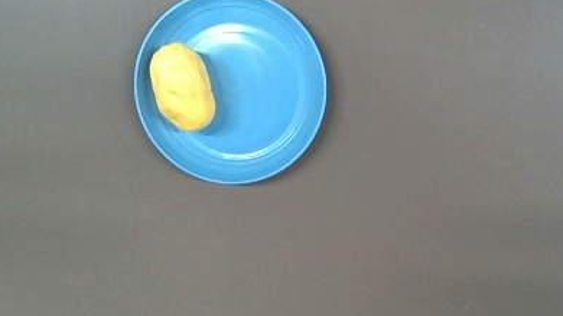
[request] After setting the jaws for the light-blue plate near (263,61) and then reaching for the yellow potato, is the jaw gap too wide or too narrow?
[reply] Too wide
[request] Is the statement that the light-blue plate near (263,61) outsizes the yellow potato in real life untrue?
[reply] No
[request] Where would the yellow potato land, bottom or top, once the image is given a quarter-turn counterclockwise?
[reply] Bottom
